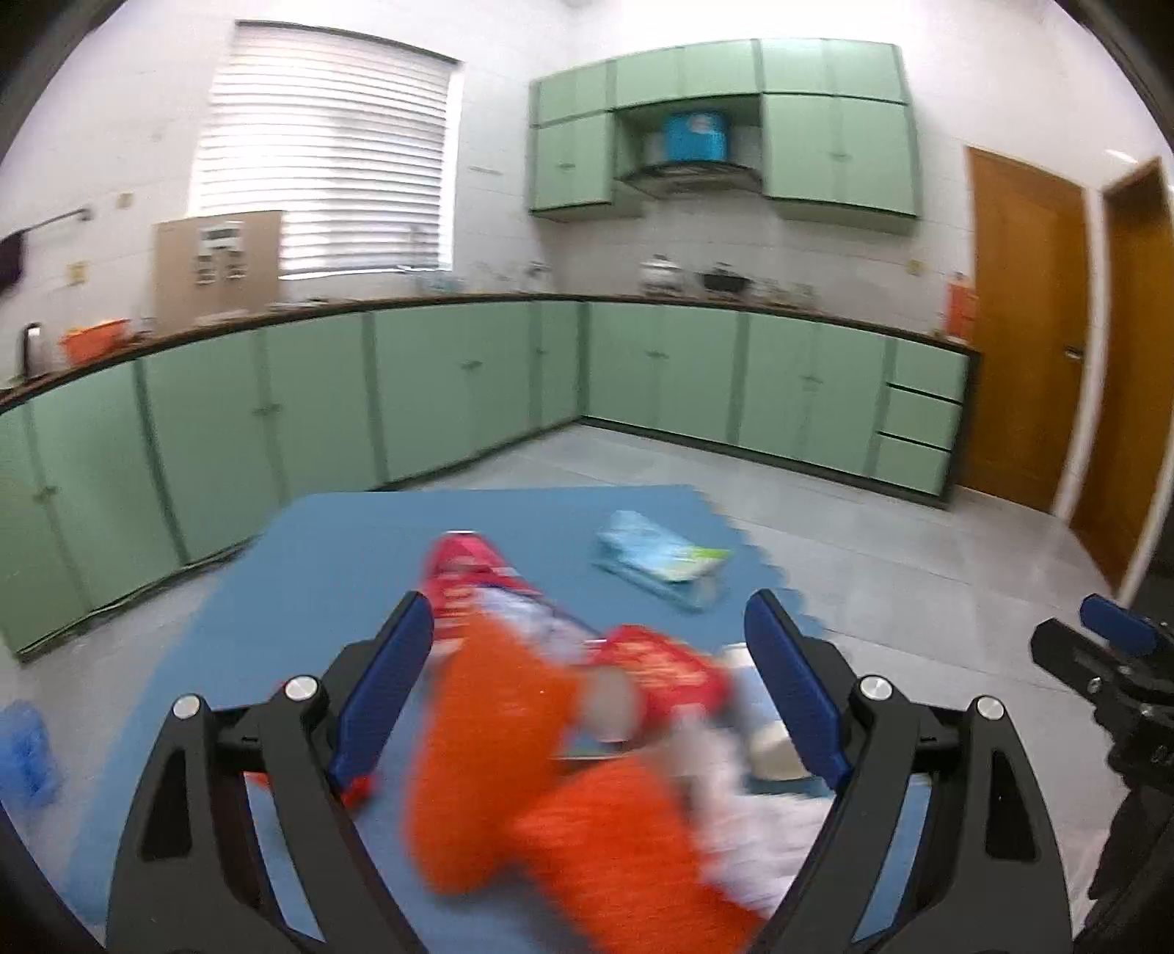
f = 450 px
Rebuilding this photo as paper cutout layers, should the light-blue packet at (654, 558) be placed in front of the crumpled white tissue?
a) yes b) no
b) no
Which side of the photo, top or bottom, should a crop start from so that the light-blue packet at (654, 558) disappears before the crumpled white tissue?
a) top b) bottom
a) top
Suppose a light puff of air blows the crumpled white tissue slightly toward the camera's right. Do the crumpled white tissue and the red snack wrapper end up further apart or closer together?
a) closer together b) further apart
b) further apart
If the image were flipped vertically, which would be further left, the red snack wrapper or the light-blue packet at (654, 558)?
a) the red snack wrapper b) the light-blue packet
a) the red snack wrapper
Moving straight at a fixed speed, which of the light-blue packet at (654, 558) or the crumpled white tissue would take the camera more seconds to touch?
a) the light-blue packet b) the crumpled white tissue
a) the light-blue packet
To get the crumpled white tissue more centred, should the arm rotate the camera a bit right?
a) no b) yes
b) yes
